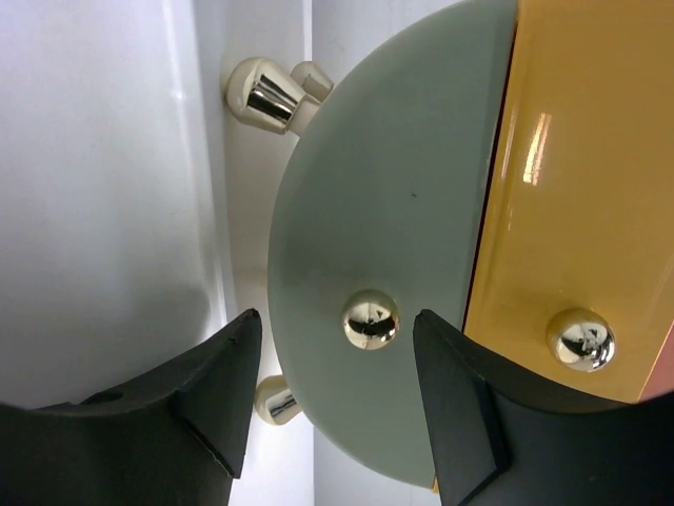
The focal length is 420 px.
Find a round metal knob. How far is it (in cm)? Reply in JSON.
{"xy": [371, 320], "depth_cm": 15.6}
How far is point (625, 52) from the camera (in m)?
0.12
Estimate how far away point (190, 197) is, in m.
0.13
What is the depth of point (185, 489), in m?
0.08
